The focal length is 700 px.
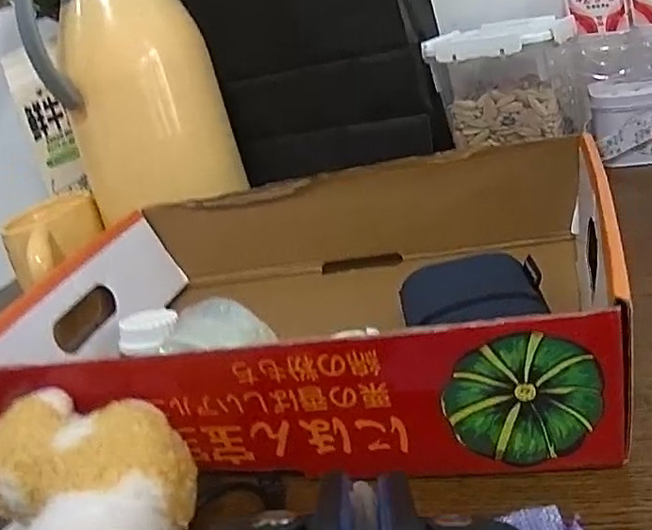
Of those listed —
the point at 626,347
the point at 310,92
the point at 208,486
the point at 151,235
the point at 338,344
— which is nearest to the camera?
the point at 626,347

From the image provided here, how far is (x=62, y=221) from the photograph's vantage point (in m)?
0.591

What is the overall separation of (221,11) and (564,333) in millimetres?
542

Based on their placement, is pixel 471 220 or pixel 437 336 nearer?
pixel 437 336

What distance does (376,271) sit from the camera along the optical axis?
475 millimetres

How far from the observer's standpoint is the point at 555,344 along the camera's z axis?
227 mm

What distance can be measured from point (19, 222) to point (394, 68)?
0.384 meters

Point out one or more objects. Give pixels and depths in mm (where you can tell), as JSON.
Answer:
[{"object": "dark case", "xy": [470, 288], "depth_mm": 346}, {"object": "purple pouch", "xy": [541, 523]}]

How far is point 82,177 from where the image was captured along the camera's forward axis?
71.8cm

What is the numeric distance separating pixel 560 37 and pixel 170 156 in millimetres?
341

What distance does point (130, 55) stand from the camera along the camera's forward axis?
1.802 ft

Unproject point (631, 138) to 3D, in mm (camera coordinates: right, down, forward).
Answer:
(252, -109, 539)

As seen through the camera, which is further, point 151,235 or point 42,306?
point 151,235

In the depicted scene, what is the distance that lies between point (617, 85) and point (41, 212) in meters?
0.555

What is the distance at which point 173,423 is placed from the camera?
0.292 metres

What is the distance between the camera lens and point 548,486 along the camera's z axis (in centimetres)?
24.8

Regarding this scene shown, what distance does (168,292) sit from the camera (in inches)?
20.24

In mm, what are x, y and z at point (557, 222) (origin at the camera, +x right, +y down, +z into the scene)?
(149, -29, 438)
